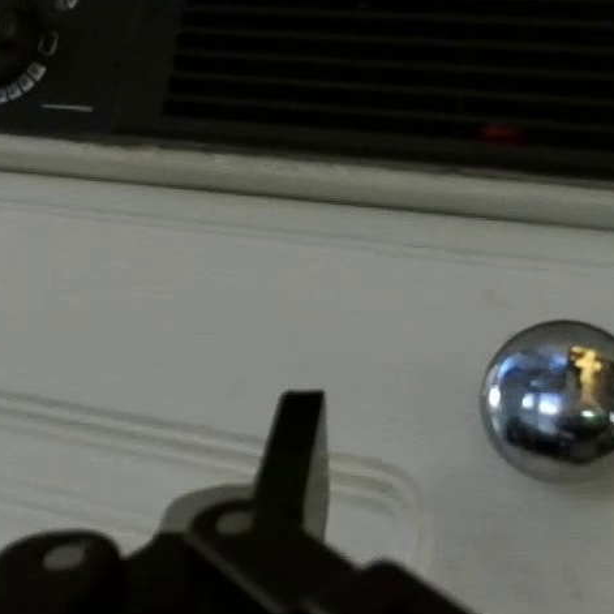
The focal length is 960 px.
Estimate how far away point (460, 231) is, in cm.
22.0
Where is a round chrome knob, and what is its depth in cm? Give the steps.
Location: (562, 402)
Edges: (517, 335), (603, 458)
Apparent size = √((603 - 517)² + (458 - 335)²) = 150 px
Real size ≈ 2.9 cm
Depth = focal length × real size / apparent size = 960 × 2.9 / 150 = 18.6 cm
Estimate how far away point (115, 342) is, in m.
0.234
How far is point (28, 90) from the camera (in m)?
0.251
